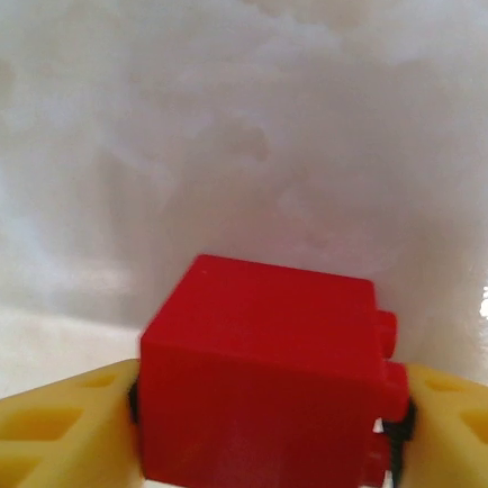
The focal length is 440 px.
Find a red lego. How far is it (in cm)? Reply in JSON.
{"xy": [268, 381], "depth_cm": 6.9}
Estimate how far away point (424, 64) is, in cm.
7.7
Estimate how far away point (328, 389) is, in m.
0.068
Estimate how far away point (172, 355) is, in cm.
7.0
